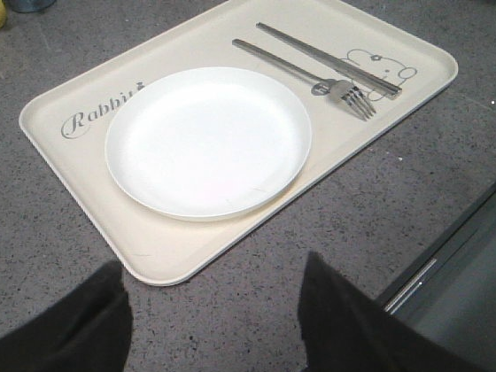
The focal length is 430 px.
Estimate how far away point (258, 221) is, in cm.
33.9
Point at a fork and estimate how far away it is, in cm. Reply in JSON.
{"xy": [340, 90], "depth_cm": 41.3}
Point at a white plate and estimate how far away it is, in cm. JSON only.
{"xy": [209, 142], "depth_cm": 40.0}
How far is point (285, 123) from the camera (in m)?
0.40
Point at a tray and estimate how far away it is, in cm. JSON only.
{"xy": [161, 248], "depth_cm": 33.9}
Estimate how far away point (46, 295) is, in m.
0.33
